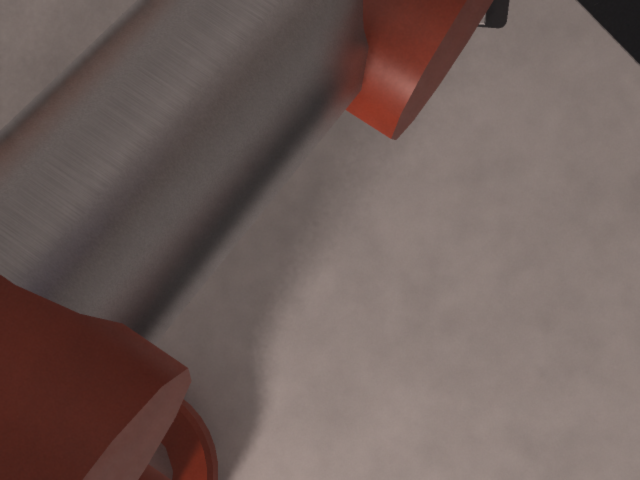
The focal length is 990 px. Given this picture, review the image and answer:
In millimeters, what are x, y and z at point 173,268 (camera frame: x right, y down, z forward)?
(-45, 9, 300)

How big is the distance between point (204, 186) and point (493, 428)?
51.0cm

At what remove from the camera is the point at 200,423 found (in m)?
0.744

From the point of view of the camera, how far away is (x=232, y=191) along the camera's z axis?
1.031ft

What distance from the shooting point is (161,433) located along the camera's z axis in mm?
319

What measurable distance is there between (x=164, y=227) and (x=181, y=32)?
6.6cm

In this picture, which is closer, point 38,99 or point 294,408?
point 38,99

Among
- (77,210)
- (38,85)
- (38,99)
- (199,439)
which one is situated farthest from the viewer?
(38,85)

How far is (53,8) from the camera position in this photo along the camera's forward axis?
809mm

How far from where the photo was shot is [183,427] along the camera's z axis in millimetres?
731

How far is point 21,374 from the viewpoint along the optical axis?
24.6cm

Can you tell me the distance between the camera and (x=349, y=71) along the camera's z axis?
13.78 inches

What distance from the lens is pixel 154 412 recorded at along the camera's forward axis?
0.911ft

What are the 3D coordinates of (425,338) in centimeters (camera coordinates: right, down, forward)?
(8.2, 7.7, 76.7)

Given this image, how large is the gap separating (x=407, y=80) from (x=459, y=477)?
0.470 metres

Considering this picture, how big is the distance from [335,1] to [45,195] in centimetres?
12.4

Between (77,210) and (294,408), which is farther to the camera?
(294,408)

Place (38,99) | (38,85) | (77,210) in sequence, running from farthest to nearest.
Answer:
(38,85)
(38,99)
(77,210)

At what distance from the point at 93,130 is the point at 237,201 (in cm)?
5.1

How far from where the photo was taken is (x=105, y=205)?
0.285m

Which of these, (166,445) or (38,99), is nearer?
(38,99)

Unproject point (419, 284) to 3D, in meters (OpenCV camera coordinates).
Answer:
(0.078, 0.035, 0.772)

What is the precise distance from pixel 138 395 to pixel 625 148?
0.607 meters
